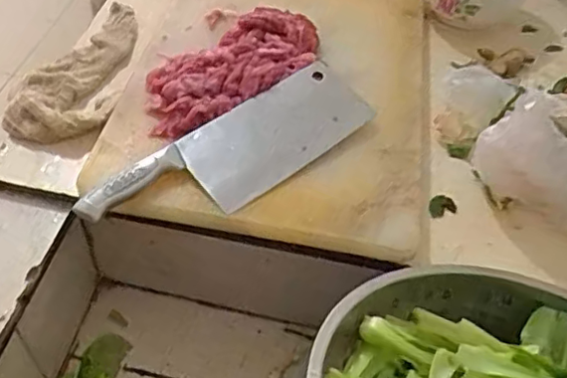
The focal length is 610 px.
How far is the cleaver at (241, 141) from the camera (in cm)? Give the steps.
Opposite edges: (93, 222), (344, 80)
Real span: about 26.8 cm
Span in the image = sqrt((344 - 93)^2 + (222 - 80)^2) = 288 px
Distance from the camera = focal length * real span / span in the image = 610 * 26.8 / 288 = 56.8 cm
